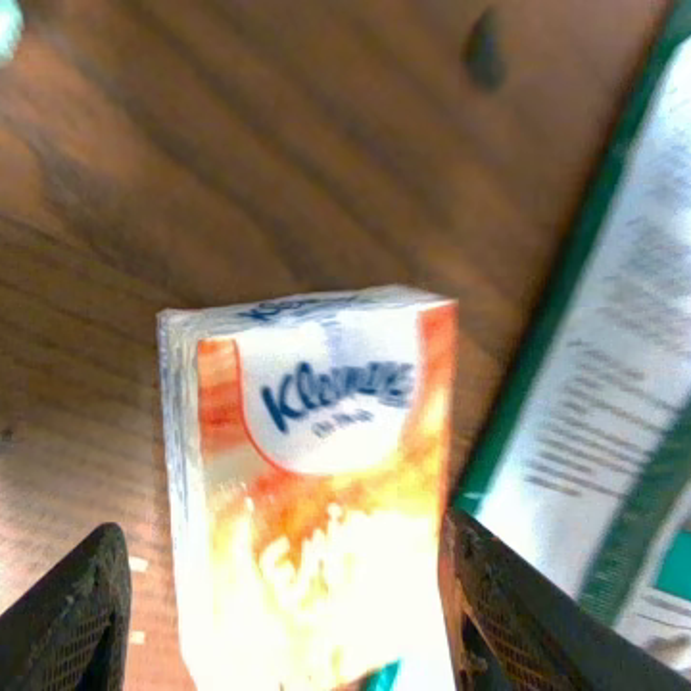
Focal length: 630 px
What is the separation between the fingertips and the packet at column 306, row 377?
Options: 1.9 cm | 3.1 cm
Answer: 3.1 cm
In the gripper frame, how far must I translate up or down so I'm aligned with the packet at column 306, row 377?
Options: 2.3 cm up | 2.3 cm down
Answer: 2.3 cm up
